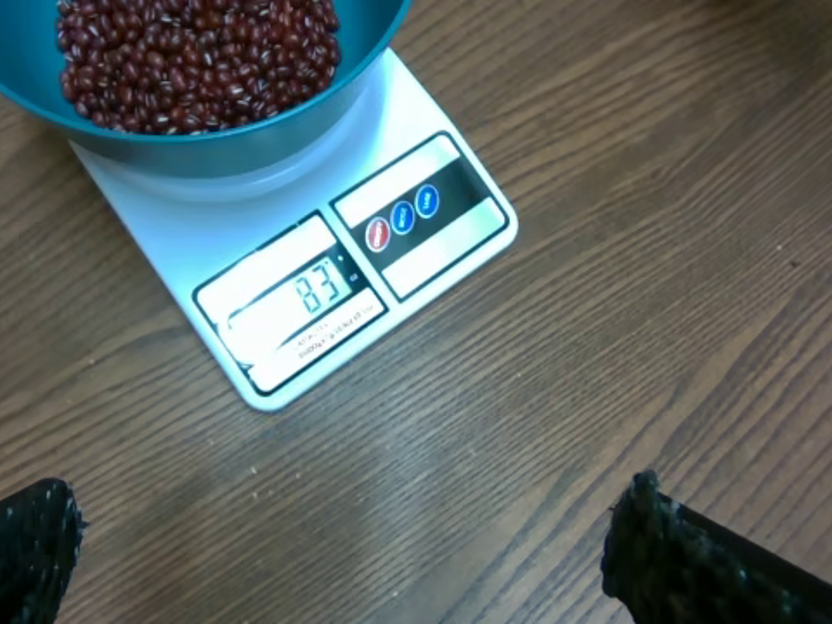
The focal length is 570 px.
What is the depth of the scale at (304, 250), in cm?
26.5
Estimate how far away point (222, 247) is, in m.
0.246
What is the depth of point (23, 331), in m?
0.252
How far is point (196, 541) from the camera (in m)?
0.238
